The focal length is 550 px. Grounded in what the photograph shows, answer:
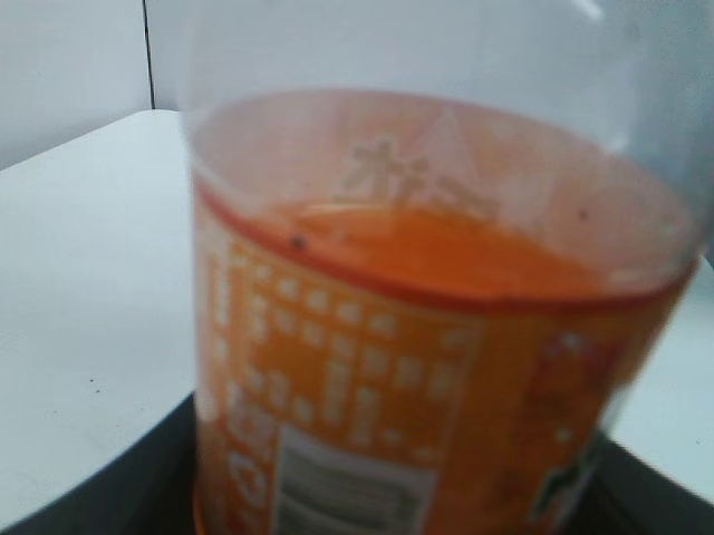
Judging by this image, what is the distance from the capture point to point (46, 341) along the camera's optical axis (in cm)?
28.6

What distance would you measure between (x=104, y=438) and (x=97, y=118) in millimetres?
503

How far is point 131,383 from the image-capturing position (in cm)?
26.4

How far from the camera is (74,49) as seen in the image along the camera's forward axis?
582 mm

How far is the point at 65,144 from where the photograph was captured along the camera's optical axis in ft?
1.844

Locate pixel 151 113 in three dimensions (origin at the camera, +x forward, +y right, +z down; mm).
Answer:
(691, -258, -171)

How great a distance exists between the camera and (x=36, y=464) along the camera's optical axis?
21.7 centimetres

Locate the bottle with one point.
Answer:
(435, 336)

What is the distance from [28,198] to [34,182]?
36 mm

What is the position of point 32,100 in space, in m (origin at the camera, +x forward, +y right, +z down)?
(0.547, -0.320, -0.147)

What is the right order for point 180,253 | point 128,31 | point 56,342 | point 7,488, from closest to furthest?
point 7,488, point 56,342, point 180,253, point 128,31

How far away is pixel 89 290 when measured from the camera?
0.332 metres

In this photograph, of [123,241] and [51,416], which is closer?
[51,416]

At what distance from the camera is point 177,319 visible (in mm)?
313

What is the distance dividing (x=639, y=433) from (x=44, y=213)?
16.38 inches

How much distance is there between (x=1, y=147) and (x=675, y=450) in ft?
1.910

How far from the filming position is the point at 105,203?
1.449 ft

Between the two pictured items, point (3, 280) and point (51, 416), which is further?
point (3, 280)
